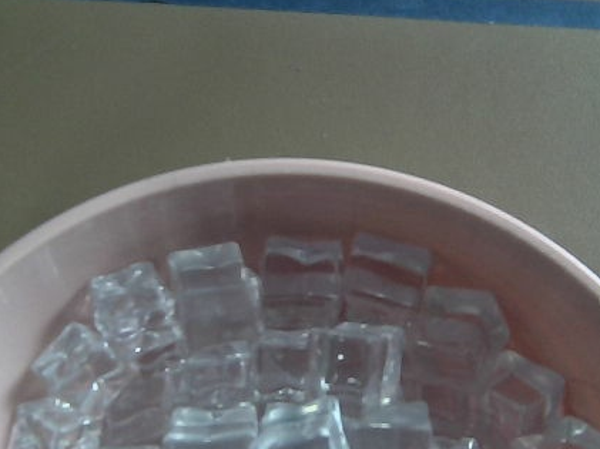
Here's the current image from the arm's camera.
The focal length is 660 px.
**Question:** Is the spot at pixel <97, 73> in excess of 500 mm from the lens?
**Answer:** no

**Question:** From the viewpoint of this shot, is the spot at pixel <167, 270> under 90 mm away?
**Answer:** no

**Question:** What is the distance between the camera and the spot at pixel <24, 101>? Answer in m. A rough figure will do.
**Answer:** about 0.25 m

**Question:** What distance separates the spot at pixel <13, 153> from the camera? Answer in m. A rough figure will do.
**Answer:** about 0.25 m

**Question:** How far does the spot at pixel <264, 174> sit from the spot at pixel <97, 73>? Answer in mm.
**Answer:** about 129 mm

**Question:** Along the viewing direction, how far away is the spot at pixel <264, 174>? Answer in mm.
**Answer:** about 142 mm

